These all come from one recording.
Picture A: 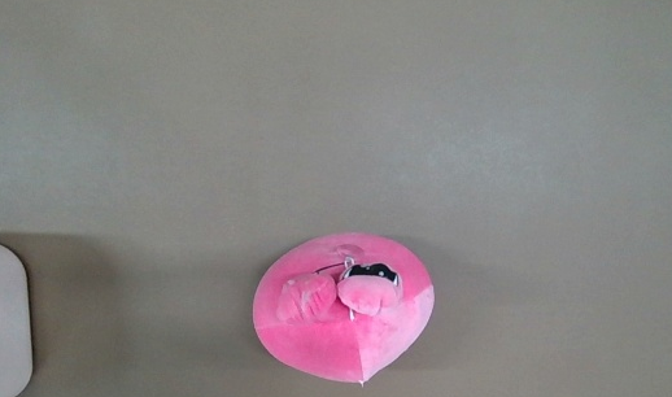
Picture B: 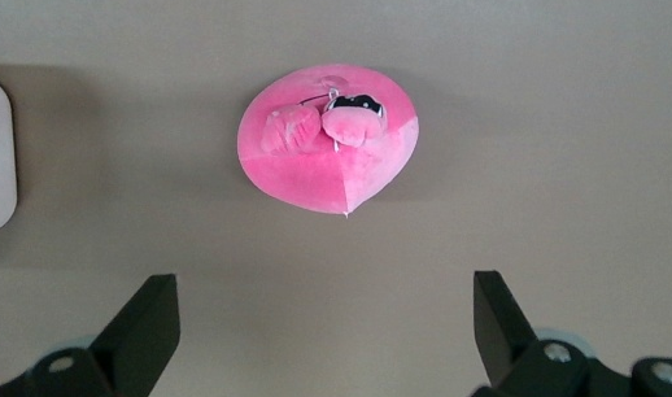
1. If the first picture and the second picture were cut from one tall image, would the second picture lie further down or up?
down
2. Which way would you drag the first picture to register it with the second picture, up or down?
up
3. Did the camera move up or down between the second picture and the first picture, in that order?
up
